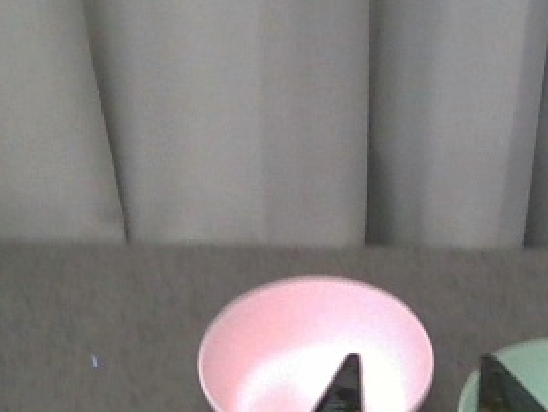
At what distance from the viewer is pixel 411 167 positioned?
563 mm

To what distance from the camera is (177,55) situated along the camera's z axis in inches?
20.11

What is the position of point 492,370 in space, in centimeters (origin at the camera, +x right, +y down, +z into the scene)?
(2.5, 1.9, 9.3)

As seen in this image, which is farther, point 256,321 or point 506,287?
point 506,287

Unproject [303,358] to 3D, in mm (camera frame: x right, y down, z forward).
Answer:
(18, 88, 471)

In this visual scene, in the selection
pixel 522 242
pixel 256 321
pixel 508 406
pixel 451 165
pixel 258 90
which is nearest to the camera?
pixel 508 406

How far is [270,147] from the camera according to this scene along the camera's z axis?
1.741 ft

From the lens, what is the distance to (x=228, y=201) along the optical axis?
22.36 inches

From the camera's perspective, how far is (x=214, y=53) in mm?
502

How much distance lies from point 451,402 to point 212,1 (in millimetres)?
271

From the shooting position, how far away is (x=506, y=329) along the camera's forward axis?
1.626 ft

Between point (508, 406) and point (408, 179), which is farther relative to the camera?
point (408, 179)

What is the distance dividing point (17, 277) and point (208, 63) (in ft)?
0.644

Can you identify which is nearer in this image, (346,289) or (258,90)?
(346,289)

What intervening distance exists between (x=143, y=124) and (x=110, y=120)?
2.4cm

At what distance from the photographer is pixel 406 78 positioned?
52.7cm

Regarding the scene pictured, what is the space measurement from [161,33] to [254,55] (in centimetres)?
6.1

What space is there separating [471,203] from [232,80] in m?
0.187

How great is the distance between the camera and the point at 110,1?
50.5 centimetres

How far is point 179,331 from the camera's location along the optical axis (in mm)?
505

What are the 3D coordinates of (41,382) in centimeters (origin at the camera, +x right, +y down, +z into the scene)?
(-13.2, 10.1, 47.5)

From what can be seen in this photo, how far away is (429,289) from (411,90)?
0.435 feet

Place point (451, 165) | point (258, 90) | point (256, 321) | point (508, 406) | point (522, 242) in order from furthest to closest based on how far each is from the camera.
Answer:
point (522, 242), point (451, 165), point (258, 90), point (256, 321), point (508, 406)
